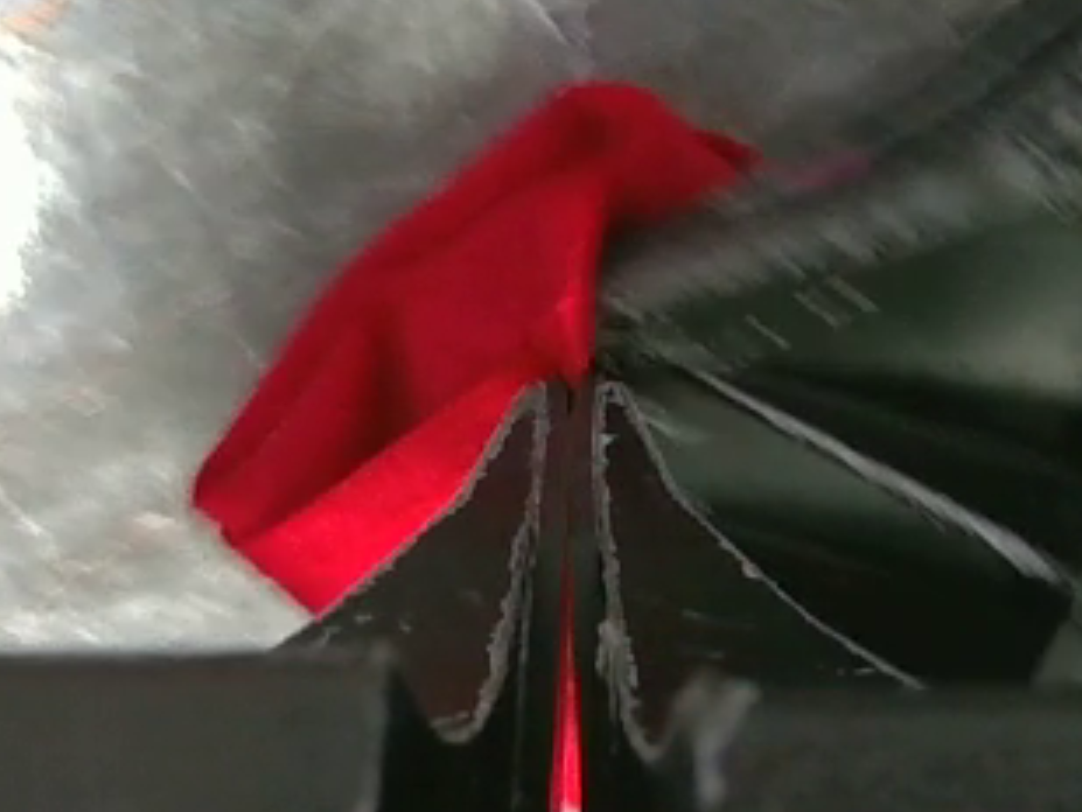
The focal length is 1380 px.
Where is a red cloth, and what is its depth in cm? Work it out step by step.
Location: (470, 302)
Opposite edges: (237, 548), (673, 113)
Size in the image = sqrt((673 - 237)^2 + (548 - 113)^2) = 616 px
True size: about 7.7 cm
Depth = focal length * true size / size in the image = 1380 * 7.7 / 616 = 17.2 cm
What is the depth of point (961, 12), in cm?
18.3
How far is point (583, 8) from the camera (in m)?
0.17
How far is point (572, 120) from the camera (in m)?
0.17
